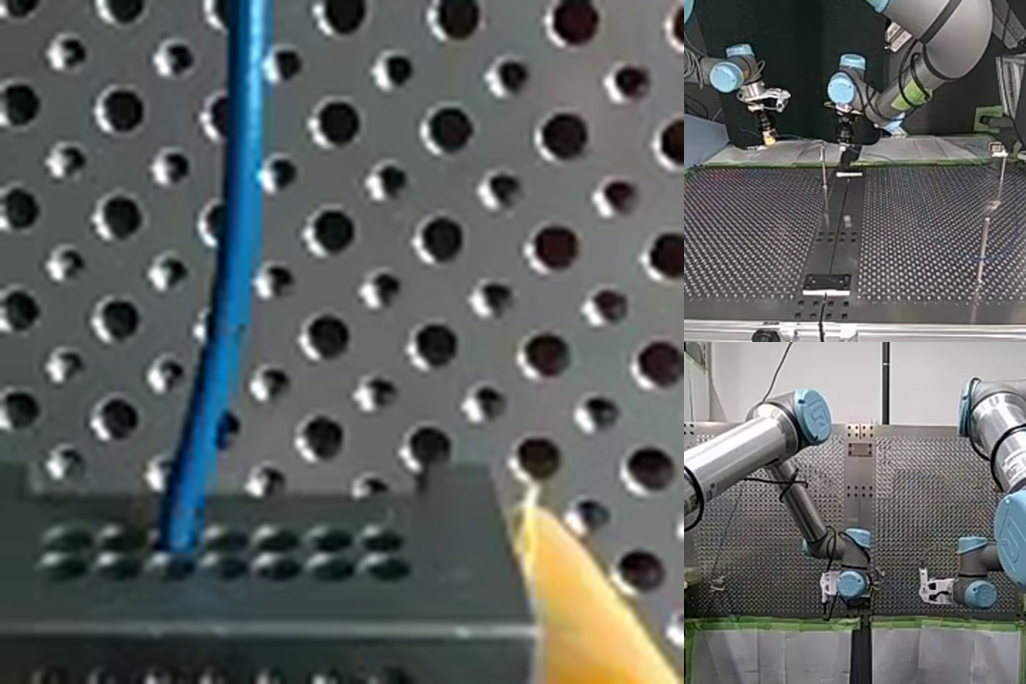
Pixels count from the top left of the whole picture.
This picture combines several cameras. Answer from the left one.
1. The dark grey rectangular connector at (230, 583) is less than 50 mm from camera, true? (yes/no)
No.
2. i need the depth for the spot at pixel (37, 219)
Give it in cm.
32.5 cm.
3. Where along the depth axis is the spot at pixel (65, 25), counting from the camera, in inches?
12.2 in.
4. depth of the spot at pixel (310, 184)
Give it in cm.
31.2 cm.
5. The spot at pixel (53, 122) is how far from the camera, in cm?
31.4 cm.
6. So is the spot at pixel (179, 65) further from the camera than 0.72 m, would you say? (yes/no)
No.
